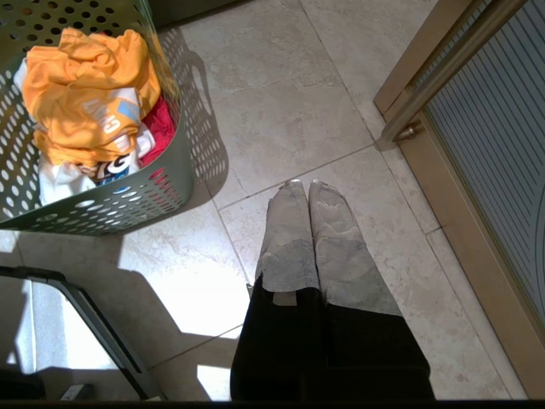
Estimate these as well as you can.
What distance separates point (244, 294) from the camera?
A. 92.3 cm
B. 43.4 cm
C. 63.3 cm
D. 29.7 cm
C
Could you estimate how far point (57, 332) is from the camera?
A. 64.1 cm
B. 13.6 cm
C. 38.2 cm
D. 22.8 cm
C
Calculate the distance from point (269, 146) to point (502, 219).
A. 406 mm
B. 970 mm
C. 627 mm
A
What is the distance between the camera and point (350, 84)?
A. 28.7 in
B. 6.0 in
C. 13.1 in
A
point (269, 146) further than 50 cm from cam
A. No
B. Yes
B
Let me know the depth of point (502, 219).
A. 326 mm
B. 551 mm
B
